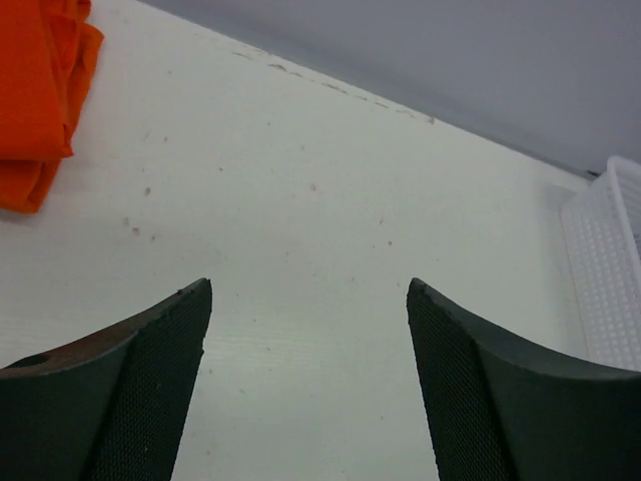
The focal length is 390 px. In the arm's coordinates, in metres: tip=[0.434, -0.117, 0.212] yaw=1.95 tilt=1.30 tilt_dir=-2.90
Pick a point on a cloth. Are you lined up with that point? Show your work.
Cloth: at (50, 47)
Going straight down, the gripper lands at: (198, 366)
Offset right in the picture ≈ -0.146 m
Offset up in the picture ≈ 0.209 m
Picture right, in the arm's axes = (cos(yaw), sin(yaw)) = (cos(1.95), sin(1.95)) = (-0.370, 0.929)
Picture up, in the arm's axes = (-sin(yaw), cos(yaw)) = (-0.929, -0.370)
Move = offset right × picture right + offset up × picture up = -0.146 × (-0.370, 0.929) + 0.209 × (-0.929, -0.370) = (-0.140, -0.213) m
New position = tip + move = (0.434, -0.117) + (-0.140, -0.213) = (0.294, -0.330) m
Length of the move = √((-0.140)² + (-0.213)²) = 0.255 m
Lined up (within 0.02 m)? 0.255 ≥ 0.02, so no
